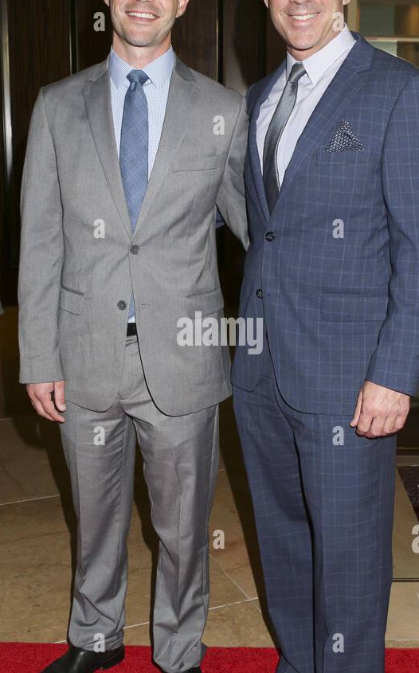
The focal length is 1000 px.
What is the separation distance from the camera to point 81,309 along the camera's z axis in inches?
93.2

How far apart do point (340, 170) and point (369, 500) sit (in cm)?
72

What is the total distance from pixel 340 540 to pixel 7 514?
2.12m

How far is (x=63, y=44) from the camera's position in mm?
7005

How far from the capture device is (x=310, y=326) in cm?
215

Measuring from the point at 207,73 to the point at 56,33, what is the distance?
1077mm

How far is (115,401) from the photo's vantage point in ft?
7.92

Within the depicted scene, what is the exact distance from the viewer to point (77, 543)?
103 inches

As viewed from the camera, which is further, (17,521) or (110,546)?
(17,521)

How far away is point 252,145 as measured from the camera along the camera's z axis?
2291 mm

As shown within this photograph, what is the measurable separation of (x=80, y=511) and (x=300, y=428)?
687mm

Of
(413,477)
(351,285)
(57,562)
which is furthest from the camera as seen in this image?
(413,477)

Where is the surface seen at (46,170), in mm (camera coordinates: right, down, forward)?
(-382, -390, 2370)

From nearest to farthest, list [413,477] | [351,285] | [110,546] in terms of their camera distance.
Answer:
1. [351,285]
2. [110,546]
3. [413,477]

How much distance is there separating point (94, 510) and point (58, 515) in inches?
58.2

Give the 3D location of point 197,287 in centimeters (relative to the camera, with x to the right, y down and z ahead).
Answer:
(-3, -11, 236)

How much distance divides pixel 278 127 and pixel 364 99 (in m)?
0.22

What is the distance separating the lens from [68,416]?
8.16 ft

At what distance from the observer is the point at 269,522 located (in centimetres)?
243

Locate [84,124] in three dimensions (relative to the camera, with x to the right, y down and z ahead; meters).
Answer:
(-0.29, -0.49, 2.35)

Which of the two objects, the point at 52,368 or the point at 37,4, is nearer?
the point at 52,368

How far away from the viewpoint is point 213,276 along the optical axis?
242 centimetres

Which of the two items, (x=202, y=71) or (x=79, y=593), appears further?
(x=202, y=71)
